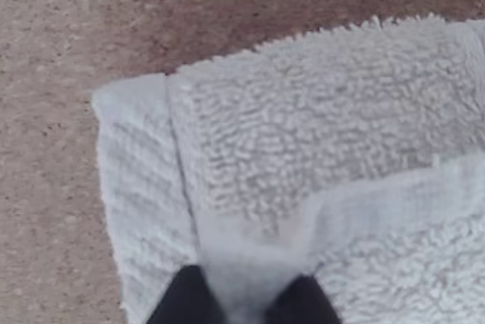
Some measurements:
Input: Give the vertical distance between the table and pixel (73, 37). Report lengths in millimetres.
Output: About 0 millimetres
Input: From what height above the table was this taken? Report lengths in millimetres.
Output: About 148 millimetres
